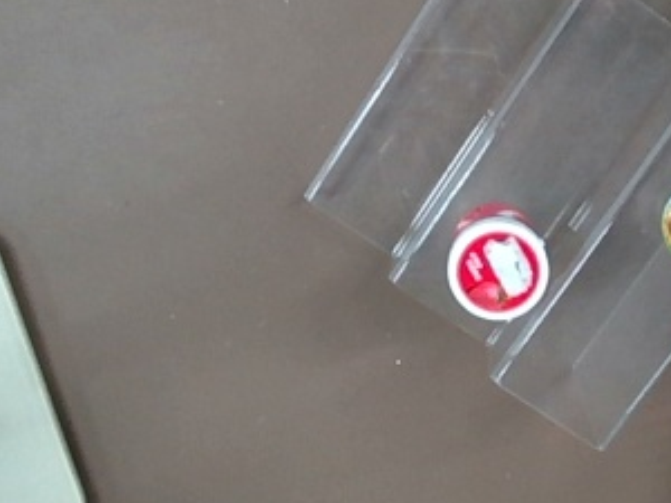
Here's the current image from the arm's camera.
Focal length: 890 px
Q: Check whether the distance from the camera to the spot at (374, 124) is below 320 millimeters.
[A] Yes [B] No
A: B
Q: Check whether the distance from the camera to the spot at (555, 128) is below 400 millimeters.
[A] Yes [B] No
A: B
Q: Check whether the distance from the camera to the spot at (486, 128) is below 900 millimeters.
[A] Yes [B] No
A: A
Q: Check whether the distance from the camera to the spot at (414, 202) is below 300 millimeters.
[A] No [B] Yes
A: A
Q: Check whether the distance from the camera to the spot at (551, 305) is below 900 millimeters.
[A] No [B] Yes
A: B
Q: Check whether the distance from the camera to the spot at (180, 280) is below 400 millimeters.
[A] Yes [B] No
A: B
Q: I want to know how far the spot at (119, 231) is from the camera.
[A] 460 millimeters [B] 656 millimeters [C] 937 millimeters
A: B
